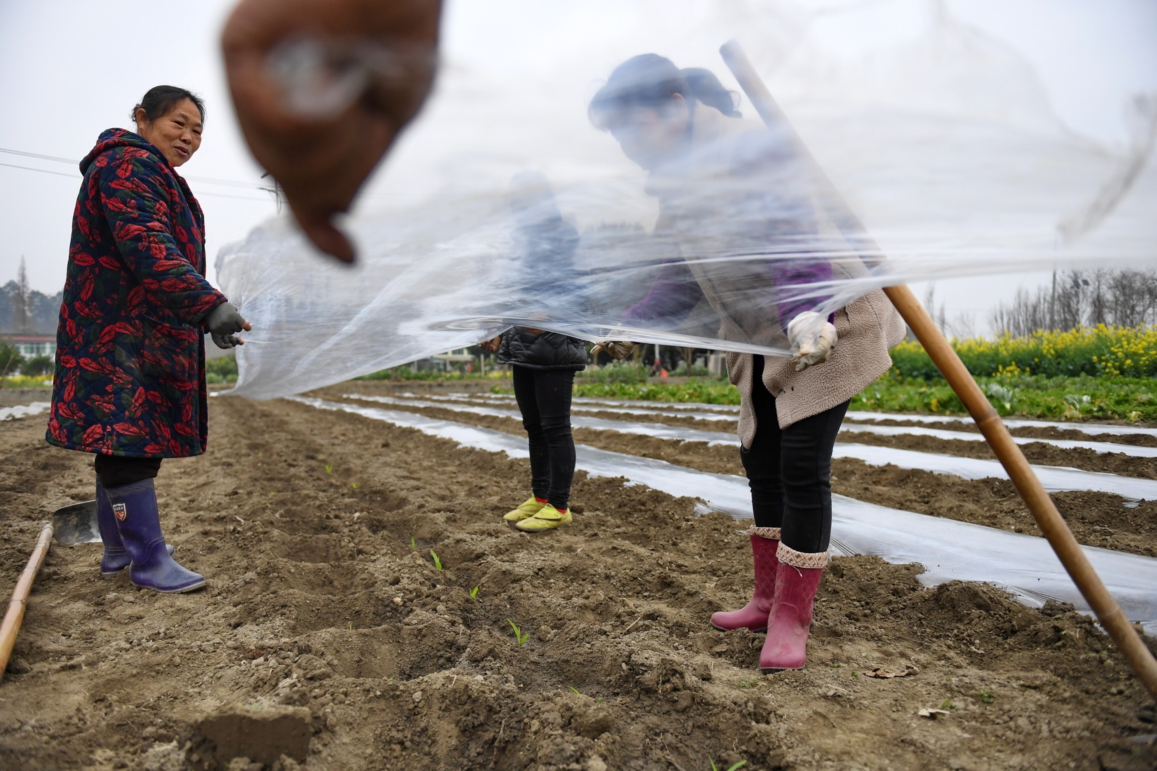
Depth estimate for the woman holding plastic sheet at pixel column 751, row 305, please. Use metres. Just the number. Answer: 1.83
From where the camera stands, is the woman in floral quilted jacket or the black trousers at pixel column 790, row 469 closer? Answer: black trousers
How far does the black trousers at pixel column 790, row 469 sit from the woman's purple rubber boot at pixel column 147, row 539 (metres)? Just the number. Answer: 2.09
